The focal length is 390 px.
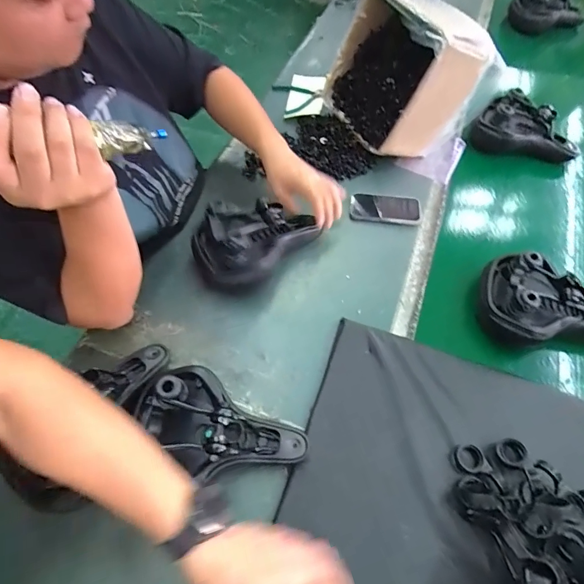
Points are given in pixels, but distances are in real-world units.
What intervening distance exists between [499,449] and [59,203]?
0.647 m

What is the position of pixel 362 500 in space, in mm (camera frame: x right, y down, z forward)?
(101, 299, 553)

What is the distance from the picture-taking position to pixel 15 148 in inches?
14.01

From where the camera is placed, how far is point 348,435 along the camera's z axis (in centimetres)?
59.7

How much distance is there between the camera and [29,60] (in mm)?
461

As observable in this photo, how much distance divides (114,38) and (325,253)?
51.4 cm

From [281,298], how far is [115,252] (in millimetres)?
311

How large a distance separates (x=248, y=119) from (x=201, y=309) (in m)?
0.393

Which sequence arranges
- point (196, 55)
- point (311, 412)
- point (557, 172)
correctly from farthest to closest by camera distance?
point (557, 172) → point (196, 55) → point (311, 412)

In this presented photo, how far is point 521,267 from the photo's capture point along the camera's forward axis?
2.244ft

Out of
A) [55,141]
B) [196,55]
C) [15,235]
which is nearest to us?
[55,141]

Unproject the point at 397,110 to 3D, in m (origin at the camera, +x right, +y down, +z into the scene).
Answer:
(0.224, -0.382, 0.815)

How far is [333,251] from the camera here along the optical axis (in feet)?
2.684

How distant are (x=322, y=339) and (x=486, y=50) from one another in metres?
0.649

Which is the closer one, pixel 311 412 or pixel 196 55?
pixel 311 412

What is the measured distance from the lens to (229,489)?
56.9 cm

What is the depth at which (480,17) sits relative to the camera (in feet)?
4.428

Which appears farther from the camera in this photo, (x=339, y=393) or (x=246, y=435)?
(x=339, y=393)

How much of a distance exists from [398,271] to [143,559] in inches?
24.72

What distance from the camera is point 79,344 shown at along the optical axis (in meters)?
0.670

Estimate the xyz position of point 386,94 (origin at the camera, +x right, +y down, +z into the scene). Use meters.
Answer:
(0.206, -0.429, 0.838)

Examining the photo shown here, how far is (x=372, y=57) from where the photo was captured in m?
0.893
